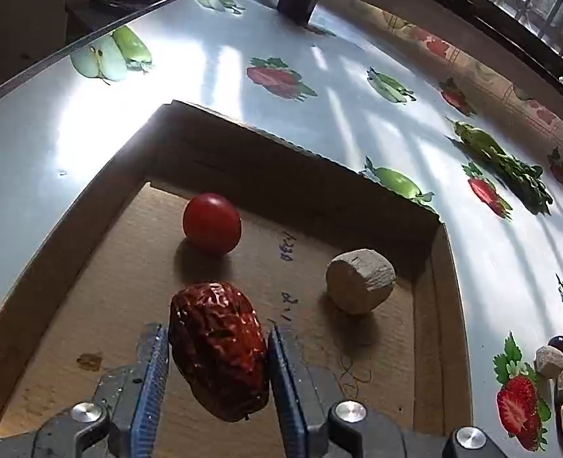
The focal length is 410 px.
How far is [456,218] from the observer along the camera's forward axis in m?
0.355

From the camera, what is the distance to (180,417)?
15.4 centimetres

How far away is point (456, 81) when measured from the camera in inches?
25.01

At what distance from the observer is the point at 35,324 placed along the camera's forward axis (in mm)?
144

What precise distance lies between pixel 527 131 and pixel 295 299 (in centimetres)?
66.4

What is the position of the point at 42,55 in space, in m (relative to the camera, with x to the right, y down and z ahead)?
(-0.982, -0.746, 1.373)

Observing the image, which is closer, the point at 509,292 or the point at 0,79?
the point at 509,292

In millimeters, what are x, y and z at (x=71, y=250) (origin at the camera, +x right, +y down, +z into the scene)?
(-95, 10, 167)

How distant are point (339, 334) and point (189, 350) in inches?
4.80

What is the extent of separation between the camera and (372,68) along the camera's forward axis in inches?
21.40

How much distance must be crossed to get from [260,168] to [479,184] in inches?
11.85

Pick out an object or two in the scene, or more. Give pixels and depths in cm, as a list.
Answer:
- red cherry tomato (212, 223): 20.4 cm
- wrinkled red date (219, 358): 10.9 cm
- cardboard tray (430, 312): 24.0 cm

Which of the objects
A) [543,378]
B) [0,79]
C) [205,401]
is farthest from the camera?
[0,79]

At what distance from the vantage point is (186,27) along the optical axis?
39.5cm

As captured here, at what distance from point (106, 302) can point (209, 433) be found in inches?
3.05

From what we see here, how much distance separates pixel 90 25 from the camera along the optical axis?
89.8 centimetres

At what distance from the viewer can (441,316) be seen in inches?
9.01
